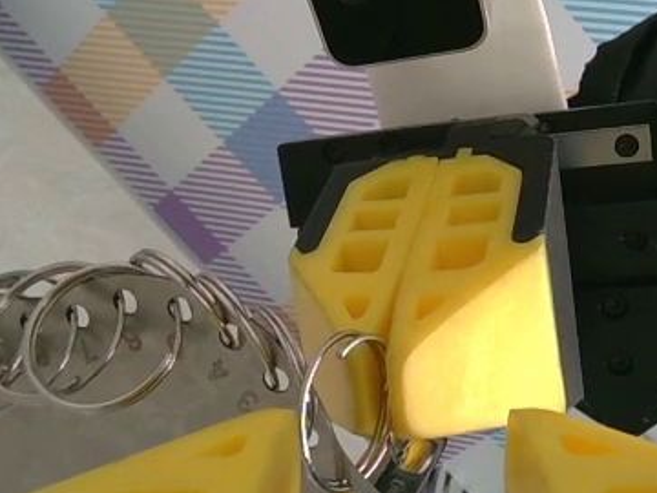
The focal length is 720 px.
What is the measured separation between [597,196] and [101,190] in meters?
0.60

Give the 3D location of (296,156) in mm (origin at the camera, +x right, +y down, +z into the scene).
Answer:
(-8, -24, 191)

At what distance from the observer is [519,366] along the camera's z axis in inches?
4.79

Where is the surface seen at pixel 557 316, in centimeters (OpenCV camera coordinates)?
(4.2, 1.3, 13.0)

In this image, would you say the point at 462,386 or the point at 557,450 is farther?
the point at 462,386

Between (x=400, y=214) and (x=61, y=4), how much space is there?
0.71 metres

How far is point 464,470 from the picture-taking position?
85.0 centimetres

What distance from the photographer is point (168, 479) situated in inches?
2.99

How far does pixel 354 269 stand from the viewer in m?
0.14

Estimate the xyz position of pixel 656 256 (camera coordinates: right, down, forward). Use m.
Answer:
(0.081, 0.003, 0.170)

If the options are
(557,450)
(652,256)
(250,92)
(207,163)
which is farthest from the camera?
(207,163)

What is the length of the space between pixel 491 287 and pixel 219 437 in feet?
0.17

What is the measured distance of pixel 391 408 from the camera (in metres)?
0.11

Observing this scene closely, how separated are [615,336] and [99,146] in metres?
0.72

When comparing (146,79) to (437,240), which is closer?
(437,240)

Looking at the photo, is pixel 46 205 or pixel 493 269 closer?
pixel 493 269

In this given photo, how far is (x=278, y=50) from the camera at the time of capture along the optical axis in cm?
69.6

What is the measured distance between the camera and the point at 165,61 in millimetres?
739

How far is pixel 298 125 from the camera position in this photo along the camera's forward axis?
28.55 inches

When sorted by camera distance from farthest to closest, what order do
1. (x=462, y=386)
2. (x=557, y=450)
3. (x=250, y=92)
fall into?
(x=250, y=92) > (x=462, y=386) > (x=557, y=450)

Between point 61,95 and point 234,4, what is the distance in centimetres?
23.6

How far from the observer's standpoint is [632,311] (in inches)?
6.81

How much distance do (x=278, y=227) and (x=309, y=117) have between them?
0.433 feet
